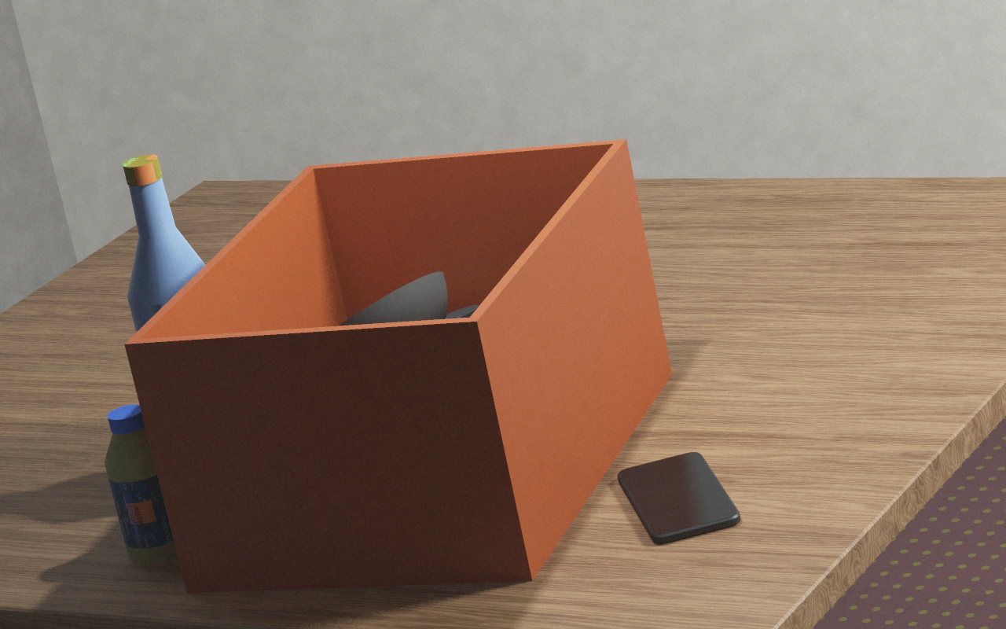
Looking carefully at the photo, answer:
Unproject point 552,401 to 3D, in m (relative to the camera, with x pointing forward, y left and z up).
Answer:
(2.816, -0.039, -0.069)

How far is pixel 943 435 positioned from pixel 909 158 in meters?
2.39

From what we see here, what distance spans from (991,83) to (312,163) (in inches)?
42.12

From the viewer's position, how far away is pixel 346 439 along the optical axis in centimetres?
275.4

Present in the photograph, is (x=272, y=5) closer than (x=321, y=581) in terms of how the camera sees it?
No

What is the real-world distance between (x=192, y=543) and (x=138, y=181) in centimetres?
32.1

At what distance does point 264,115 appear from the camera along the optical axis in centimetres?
547.6

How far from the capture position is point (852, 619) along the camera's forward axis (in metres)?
4.70

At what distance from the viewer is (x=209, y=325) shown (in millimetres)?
2908

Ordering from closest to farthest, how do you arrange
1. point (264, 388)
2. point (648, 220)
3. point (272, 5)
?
point (264, 388)
point (648, 220)
point (272, 5)

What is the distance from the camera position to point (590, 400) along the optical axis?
9.514 ft

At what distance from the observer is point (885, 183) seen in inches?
136.07

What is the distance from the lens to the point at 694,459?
9.484ft

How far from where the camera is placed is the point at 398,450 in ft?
9.00

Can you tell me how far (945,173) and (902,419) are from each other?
234.4 cm

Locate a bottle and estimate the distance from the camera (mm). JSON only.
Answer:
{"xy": [137, 489], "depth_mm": 2906}

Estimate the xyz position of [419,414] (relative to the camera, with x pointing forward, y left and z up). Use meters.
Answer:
(2.725, 0.065, -0.077)

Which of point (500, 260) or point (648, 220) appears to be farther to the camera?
point (648, 220)
